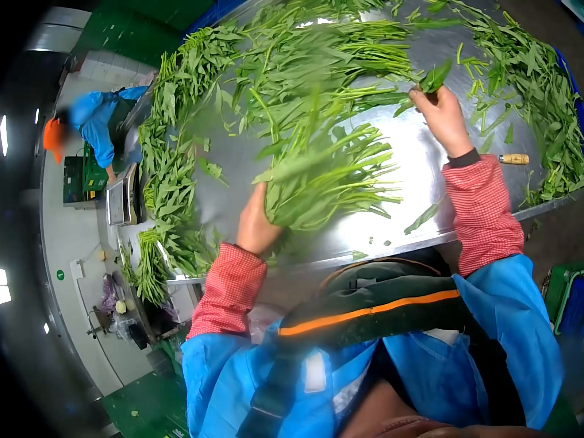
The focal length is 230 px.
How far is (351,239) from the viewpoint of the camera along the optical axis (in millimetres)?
545

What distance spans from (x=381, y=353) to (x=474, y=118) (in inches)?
21.42

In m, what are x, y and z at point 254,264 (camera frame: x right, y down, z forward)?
(-0.068, 0.079, 0.388)

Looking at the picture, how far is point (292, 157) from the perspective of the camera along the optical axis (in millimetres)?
345

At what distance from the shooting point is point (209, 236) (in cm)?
78.3

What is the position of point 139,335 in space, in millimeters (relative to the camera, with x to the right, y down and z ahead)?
(-1322, 953, 1369)

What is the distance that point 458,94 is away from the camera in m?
0.37

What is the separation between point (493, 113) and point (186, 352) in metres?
0.83

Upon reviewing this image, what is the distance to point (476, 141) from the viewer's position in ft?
1.22

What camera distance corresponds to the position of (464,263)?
275 mm

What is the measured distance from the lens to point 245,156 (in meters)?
0.67

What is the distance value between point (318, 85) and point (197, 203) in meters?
0.61

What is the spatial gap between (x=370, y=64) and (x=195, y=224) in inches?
31.36

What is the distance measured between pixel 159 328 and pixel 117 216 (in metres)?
1.20

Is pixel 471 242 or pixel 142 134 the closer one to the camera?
pixel 471 242

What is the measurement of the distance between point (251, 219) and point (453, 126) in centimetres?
36.1

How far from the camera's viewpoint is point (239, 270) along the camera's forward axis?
0.37 m

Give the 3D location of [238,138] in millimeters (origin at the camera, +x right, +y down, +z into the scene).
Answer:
(-179, -258, 681)

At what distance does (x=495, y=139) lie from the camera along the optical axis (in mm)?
338
